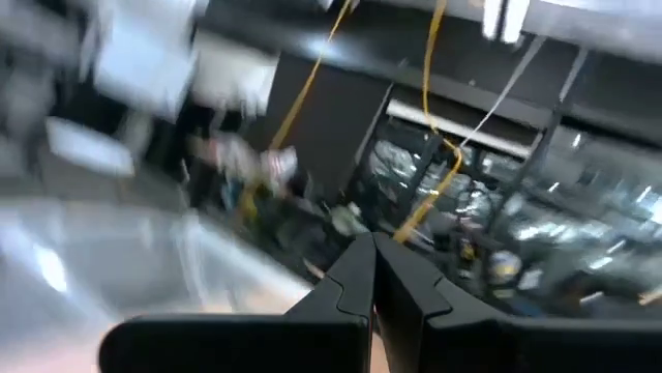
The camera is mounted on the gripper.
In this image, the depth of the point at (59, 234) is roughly 0.27 metres.
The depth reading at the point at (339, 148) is 2.49 metres.
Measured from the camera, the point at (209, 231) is 0.41 metres away.
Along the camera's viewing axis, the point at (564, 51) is 2.20 metres out.
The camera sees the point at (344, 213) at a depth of 2.36 metres.
